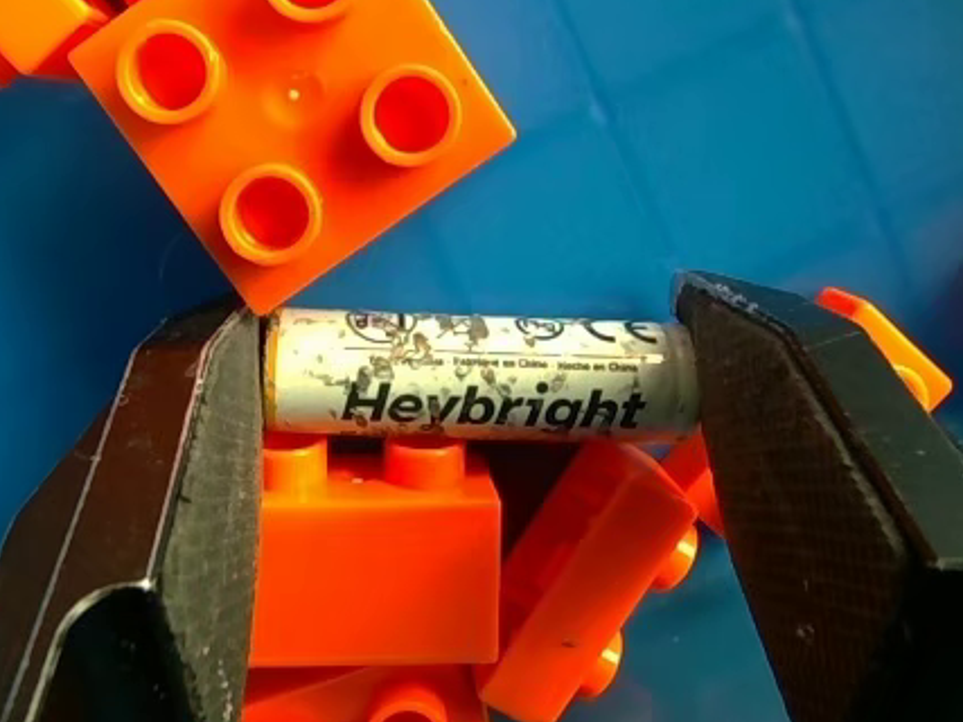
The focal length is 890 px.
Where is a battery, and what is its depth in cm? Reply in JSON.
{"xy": [346, 373], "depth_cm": 9.6}
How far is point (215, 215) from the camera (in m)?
0.087
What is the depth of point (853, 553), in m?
0.065
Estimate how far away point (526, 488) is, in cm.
11.0
